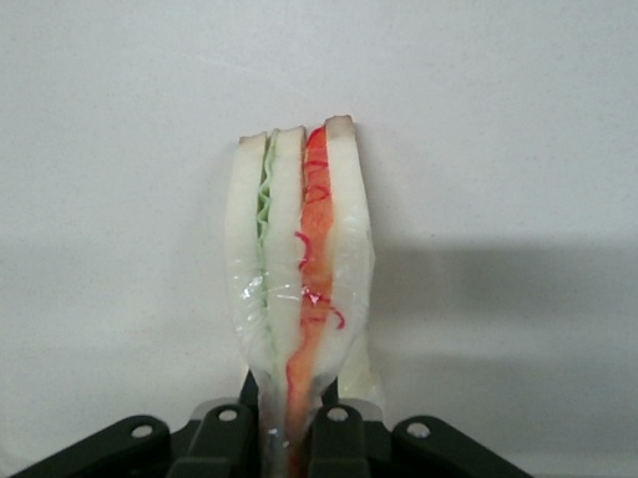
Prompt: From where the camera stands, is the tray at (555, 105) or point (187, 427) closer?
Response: Point (187, 427)

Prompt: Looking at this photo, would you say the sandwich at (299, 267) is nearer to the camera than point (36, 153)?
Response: Yes

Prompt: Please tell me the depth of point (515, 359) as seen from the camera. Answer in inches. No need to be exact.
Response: 8 inches

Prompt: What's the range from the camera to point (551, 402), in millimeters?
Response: 209 millimeters

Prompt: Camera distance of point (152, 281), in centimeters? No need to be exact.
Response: 22 centimeters

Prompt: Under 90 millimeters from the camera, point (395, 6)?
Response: No

